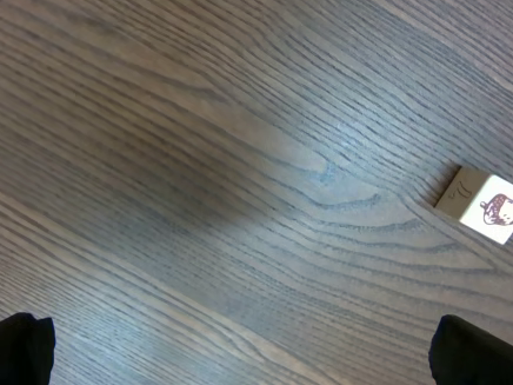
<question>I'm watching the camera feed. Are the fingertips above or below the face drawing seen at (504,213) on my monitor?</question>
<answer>The fingertips appear below the face drawing seen at (504,213) in the picture.</answer>
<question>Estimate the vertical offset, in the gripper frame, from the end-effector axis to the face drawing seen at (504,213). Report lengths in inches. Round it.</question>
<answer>Go 1 in down.</answer>
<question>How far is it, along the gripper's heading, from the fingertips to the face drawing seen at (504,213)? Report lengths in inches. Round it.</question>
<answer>Something like 4 in.</answer>
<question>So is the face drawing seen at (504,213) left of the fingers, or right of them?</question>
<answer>Going by the photo, right.</answer>
